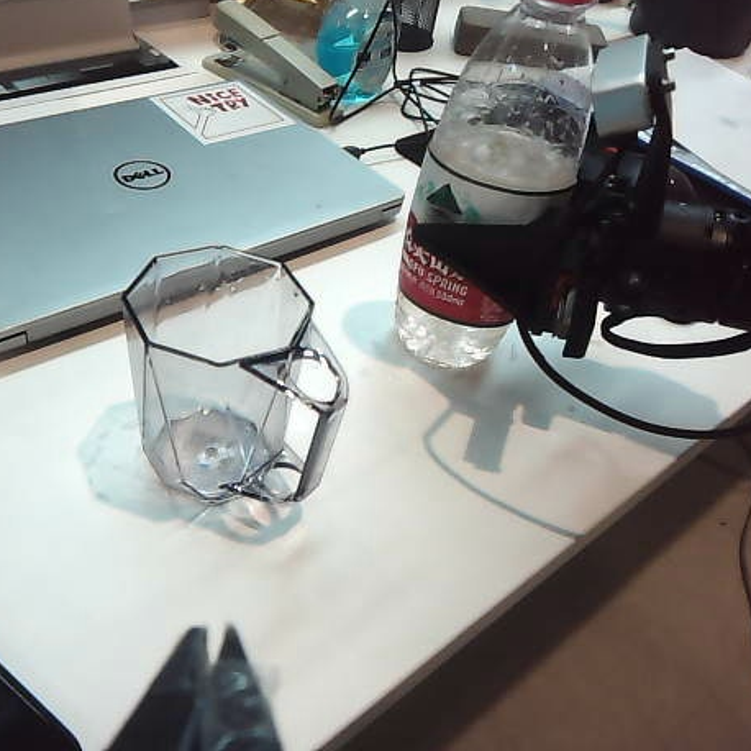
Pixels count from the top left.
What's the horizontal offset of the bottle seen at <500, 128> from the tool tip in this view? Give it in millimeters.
right 105
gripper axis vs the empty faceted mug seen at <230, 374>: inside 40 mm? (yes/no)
no
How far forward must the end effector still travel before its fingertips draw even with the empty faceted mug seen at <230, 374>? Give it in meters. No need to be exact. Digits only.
0.19
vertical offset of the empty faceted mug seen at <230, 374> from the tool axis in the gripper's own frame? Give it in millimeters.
down 68
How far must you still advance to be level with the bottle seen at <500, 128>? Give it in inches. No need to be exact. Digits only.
11
